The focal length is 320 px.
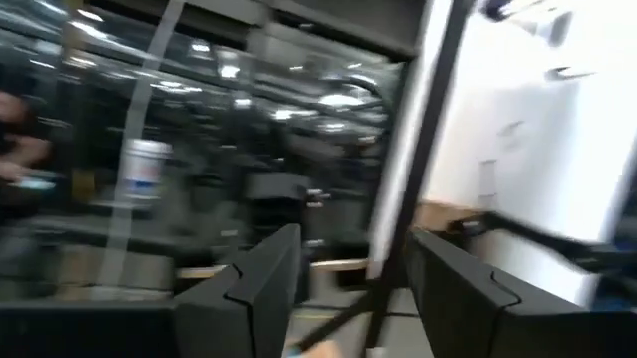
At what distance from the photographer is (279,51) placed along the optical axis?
328.2cm

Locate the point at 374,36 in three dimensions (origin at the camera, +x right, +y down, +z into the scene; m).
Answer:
(0.566, -1.439, 3.268)

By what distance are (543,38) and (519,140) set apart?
0.965 meters

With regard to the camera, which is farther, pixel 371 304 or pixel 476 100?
pixel 476 100

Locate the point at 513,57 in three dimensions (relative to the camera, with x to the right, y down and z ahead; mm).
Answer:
(1907, -1188, 3133)

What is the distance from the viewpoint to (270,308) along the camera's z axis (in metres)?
0.070

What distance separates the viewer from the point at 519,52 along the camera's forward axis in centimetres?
307.9

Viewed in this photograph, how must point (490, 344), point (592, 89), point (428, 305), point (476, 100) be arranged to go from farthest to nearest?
point (476, 100), point (592, 89), point (428, 305), point (490, 344)

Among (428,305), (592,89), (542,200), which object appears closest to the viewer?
(428,305)

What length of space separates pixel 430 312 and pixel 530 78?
3764 mm

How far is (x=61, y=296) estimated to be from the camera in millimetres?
2015

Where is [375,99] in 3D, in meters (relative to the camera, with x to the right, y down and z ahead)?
(0.636, -0.886, 3.615)

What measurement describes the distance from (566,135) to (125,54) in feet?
13.069

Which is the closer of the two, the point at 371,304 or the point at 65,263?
the point at 371,304

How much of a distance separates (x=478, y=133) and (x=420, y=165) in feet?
10.696

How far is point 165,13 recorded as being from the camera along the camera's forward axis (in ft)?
9.195

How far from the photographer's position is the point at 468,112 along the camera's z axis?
11.337 ft

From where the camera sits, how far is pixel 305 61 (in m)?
3.365

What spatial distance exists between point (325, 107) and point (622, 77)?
2.544 metres

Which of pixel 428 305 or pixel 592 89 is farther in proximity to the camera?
pixel 592 89

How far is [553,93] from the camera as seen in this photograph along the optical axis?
2988 millimetres

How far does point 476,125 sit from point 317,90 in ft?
5.744

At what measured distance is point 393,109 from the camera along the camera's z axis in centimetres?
366.3
